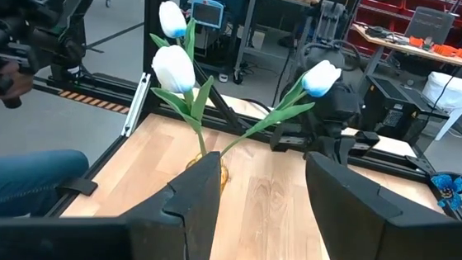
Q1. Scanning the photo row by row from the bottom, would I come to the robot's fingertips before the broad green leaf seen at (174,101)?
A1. yes

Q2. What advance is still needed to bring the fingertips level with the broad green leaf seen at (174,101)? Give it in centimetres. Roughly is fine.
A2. 17

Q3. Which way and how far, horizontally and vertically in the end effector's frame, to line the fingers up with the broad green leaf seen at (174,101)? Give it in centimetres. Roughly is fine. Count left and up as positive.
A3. 8, -3

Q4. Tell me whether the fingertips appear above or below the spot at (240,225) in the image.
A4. above

